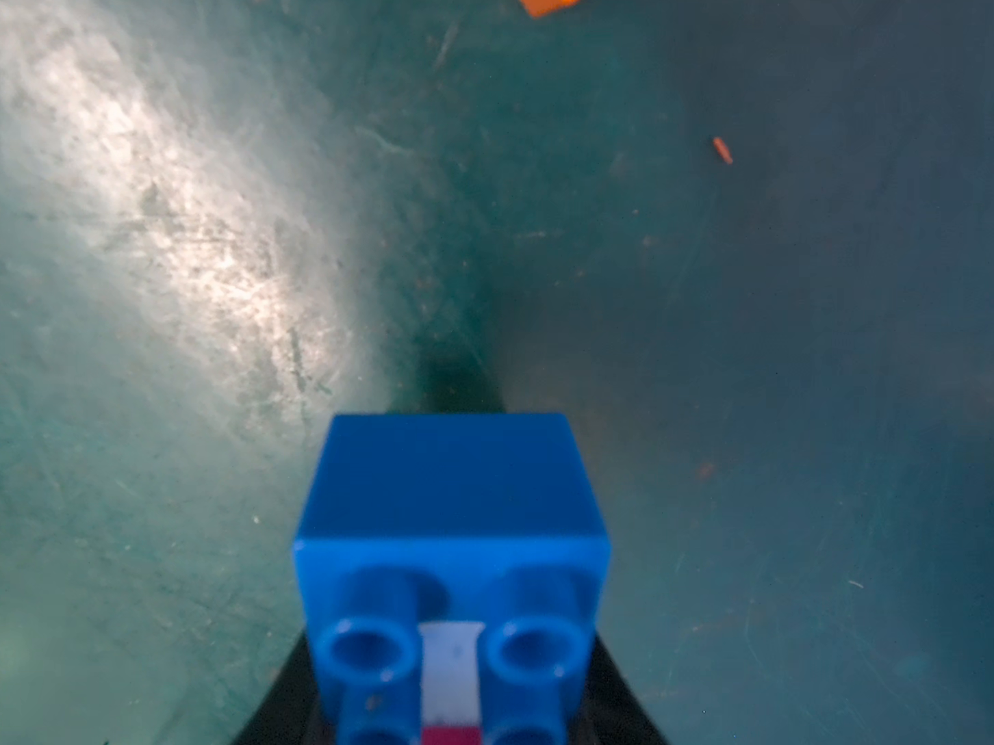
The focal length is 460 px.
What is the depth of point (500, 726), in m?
0.062
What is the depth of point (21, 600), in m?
0.126
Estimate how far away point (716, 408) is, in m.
0.113
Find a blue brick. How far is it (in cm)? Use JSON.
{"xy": [453, 526], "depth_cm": 6.2}
